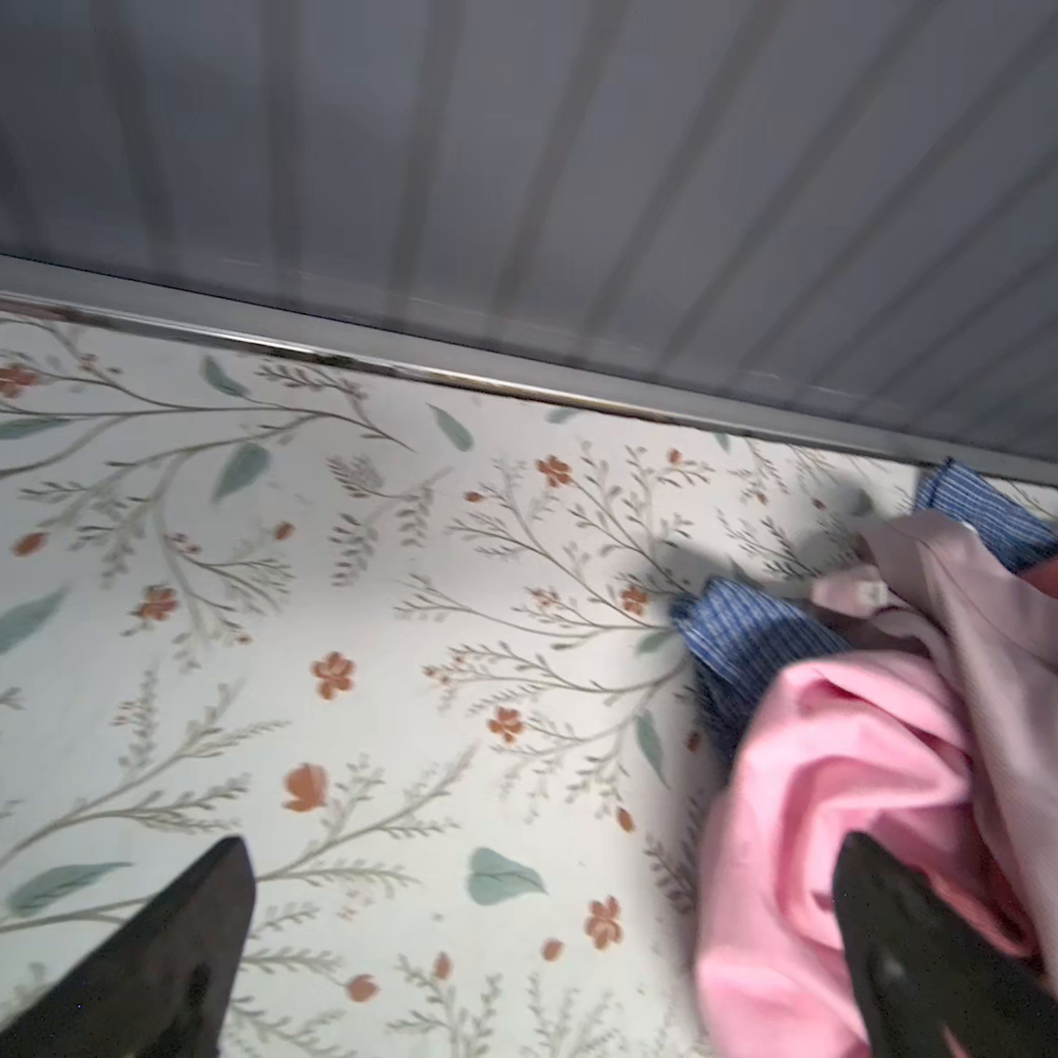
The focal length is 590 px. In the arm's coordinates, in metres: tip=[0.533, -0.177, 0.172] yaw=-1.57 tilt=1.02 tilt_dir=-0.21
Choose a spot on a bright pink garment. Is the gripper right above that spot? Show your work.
Bright pink garment: pixel (839, 759)
Spot straight below the gripper: (403, 883)
Gap right in the image ≈ 0.160 m
Gap up in the image ≈ 0.039 m
Image right, in the arm's axes = (cos(yaw), sin(yaw)) = (cos(-1.57), sin(-1.57)) = (0.001, -1.000)
Image up, in the arm's axes = (-sin(yaw), cos(yaw)) = (1.000, 0.001)
Move = gap right × image right + gap up × image up = 0.160 × (0.001, -1.000) + 0.039 × (1.000, 0.001) = (0.039, -0.160) m
Goal = tip + move = (0.533, -0.177) + (0.039, -0.160) = (0.572, -0.337) m
Distance to move = √(0.039² + (-0.160)²) = 0.165 m
Lined up (within 0.02 m)? 0.165 ≥ 0.02, so no
